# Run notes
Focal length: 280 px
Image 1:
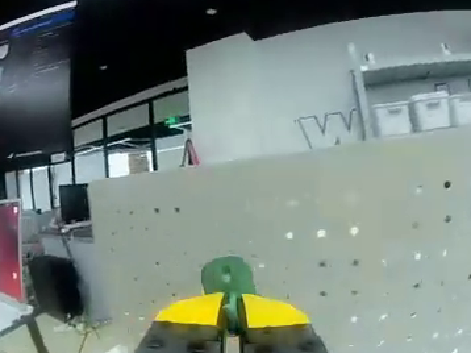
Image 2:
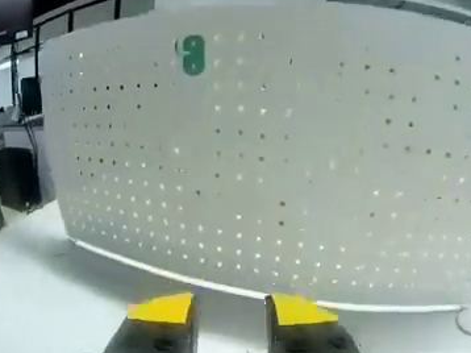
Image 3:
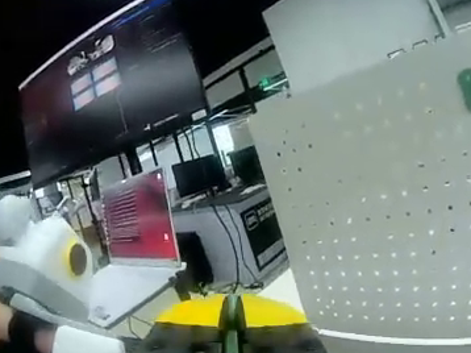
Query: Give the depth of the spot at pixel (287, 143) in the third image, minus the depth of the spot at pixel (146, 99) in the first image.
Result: -360.0 centimeters
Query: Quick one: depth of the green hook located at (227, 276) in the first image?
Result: approximately 12.9 centimeters
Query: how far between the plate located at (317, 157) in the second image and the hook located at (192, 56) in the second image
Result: approximately 17.1 centimeters
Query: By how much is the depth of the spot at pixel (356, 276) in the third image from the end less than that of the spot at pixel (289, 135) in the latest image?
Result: 16.1 centimeters
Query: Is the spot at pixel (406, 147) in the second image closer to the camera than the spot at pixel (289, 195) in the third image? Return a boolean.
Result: true
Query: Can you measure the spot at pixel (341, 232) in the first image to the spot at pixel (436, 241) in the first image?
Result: approximately 7.8 centimeters
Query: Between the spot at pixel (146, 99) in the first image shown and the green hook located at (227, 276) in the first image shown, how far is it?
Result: approximately 423.6 centimeters
